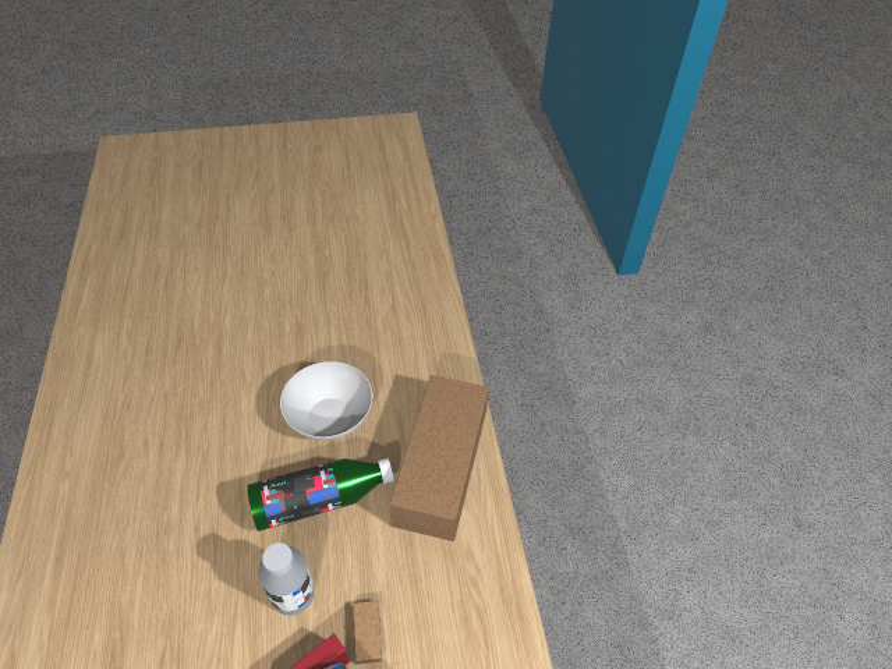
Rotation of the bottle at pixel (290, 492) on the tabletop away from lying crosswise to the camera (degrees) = 18
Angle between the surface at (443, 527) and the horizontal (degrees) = 90
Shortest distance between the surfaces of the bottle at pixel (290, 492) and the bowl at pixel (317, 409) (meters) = 0.031
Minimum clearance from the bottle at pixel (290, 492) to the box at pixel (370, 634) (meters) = 0.113
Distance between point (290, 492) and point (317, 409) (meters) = 0.160
